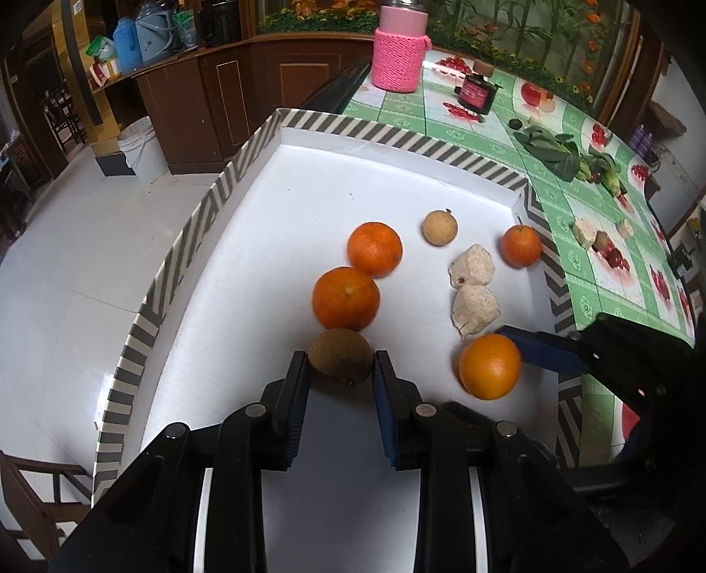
Q: Hey, how wide's the brown kiwi @ <339, 356>, in meters?
A: It's about 0.028 metres across.
Q: Can you tell me whether the brown kiwi @ <339, 356> or the tan round fruit @ <439, 226> is closer to the camera?
A: The brown kiwi.
Q: Is it the dark jar @ <476, 92> or the orange @ <489, 366> that's farther from the camera?
A: The dark jar, by depth.
